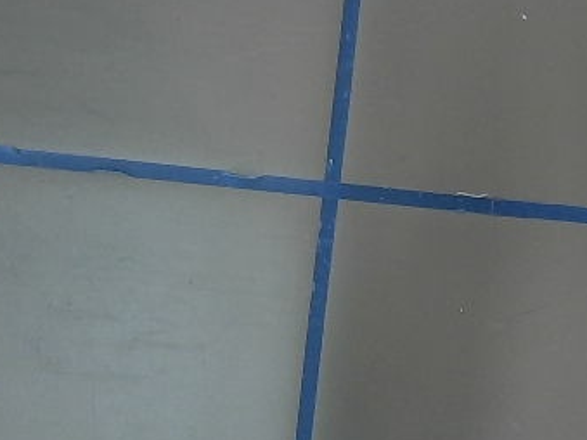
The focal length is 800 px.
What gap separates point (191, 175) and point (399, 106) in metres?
0.13

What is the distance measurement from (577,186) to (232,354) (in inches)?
9.23

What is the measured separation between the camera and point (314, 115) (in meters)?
0.48

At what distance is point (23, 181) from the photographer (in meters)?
0.49

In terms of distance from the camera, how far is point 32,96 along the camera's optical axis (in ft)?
1.59

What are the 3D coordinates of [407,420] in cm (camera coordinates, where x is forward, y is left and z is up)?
(49.5, -7.1, -12.5)

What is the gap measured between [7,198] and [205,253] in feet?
0.41

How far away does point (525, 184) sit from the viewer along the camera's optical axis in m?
0.48

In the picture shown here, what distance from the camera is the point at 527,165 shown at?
482 mm

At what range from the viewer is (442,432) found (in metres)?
0.49

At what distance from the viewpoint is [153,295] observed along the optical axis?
49.3 cm

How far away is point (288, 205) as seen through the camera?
1.599 ft

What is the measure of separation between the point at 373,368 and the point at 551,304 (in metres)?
0.12

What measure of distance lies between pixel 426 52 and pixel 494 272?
0.457 feet

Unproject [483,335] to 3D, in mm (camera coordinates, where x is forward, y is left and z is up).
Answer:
(490, -118, -71)

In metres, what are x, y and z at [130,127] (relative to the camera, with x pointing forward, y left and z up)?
(0.486, 0.098, 0.056)

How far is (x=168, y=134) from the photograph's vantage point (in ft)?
1.59

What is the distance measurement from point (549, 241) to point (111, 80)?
282mm
